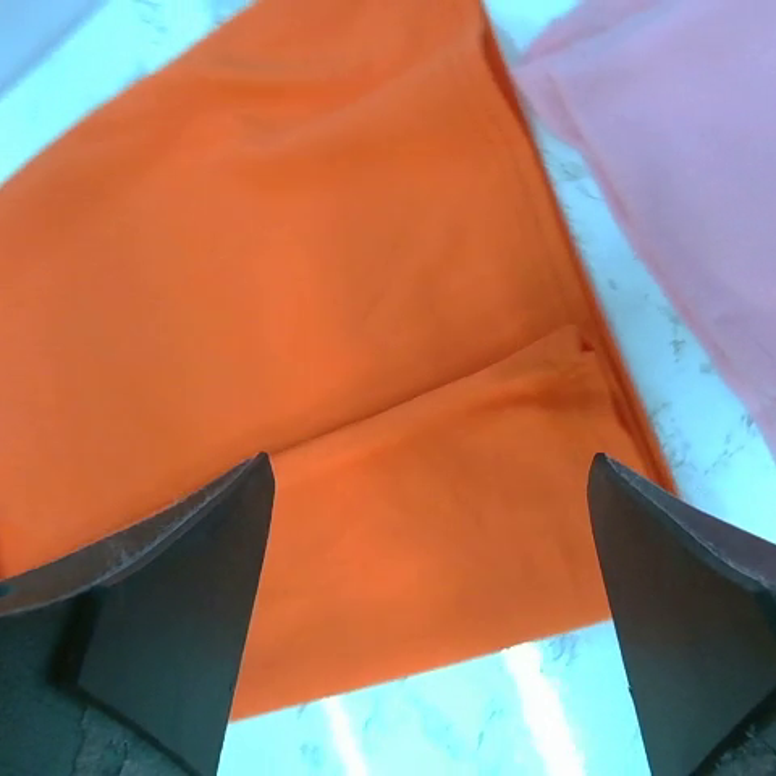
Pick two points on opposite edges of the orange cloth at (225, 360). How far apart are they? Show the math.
Physical span ≈ 31.7 cm
Endpoints: (120, 98), (356, 686)
Span in pixels = √((356 − 120)² + (686 − 98)²) = 634 px
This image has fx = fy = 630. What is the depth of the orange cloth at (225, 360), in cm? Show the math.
Depth = focal length × physical span / span in pixels = 630 × 31.7 / 634 = 31.5 cm
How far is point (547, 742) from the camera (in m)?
0.24
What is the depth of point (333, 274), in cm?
28.7
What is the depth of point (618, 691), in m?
0.23
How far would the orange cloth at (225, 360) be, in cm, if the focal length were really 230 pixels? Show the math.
Depth = focal length × physical span / span in pixels = 230 × 31.7 / 634 = 11.5 cm
